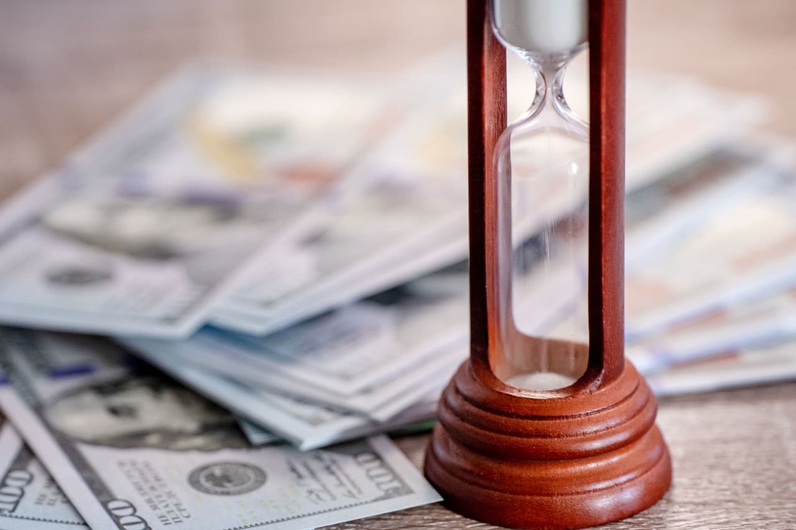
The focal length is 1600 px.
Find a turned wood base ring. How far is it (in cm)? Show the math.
Position in the image: (549, 453)
Opposite edges: (428, 451), (668, 456)
Size in pixels = sqrt((668 - 428)^2 + (456 - 451)^2) = 240 px
True size: about 4.7 cm
Depth = focal length * true size / size in pixels = 1600 * 4.7 / 240 = 31.3 cm
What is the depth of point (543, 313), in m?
0.34
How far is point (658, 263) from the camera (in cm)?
42.9
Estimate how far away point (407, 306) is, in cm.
40.7
